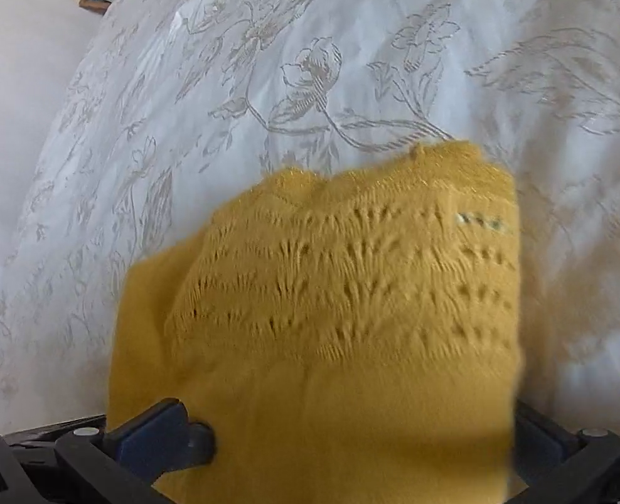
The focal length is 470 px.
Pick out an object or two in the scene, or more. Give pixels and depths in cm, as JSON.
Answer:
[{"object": "bedspread", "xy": [587, 72], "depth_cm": 11.9}]

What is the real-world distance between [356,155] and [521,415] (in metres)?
0.12

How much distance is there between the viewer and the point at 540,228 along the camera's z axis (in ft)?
0.37

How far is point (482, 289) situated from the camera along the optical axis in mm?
105

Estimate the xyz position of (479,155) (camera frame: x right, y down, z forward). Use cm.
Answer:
(4.9, -2.9, 12.9)

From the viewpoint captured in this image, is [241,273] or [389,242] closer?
[389,242]

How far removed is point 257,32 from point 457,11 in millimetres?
166

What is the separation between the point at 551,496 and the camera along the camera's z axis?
0.193 ft

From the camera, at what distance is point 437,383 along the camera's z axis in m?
0.10

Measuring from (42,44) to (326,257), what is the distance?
1.79 metres

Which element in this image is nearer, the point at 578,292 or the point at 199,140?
the point at 578,292

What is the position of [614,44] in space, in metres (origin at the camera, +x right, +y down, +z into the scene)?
(0.092, -0.067, 0.112)

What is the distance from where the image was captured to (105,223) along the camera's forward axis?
0.39 m

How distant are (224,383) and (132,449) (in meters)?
0.06

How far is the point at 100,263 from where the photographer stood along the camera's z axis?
0.37m

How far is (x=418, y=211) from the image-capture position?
0.12 m

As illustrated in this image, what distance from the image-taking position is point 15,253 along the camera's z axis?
0.66 metres

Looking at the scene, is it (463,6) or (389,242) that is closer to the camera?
(389,242)
